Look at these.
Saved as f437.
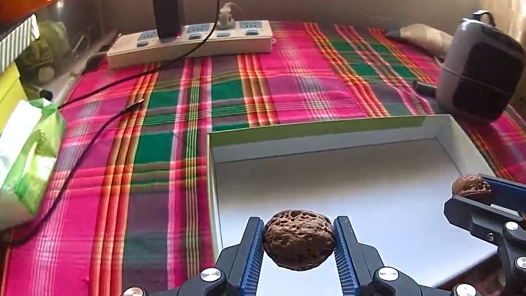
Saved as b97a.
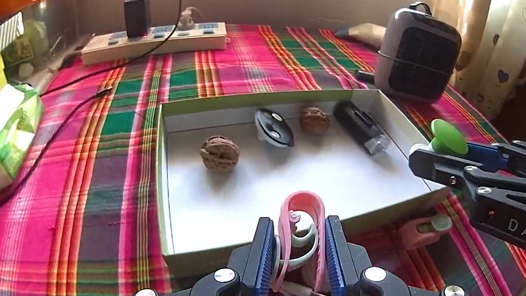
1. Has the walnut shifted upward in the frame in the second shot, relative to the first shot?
Yes.
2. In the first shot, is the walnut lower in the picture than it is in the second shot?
Yes.
